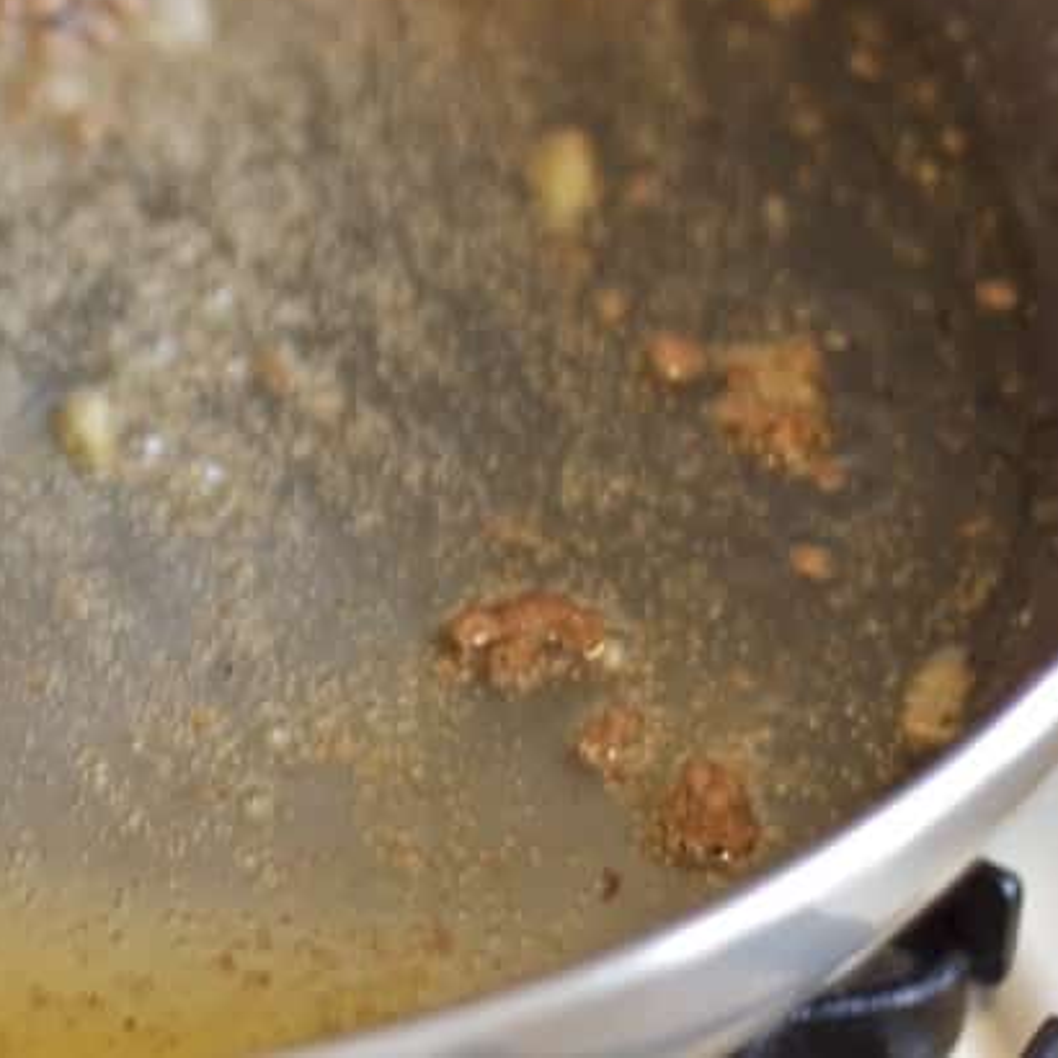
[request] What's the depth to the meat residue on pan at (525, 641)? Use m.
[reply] roughly 0.435 metres
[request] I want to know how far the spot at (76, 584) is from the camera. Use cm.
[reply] roughly 44.3 centimetres
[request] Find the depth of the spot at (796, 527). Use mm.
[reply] roughly 447 millimetres
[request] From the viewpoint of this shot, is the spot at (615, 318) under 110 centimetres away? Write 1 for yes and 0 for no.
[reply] 1
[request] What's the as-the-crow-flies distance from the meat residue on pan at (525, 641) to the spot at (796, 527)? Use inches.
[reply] roughly 1.3 inches
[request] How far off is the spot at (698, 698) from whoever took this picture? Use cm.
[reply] roughly 43.2 centimetres
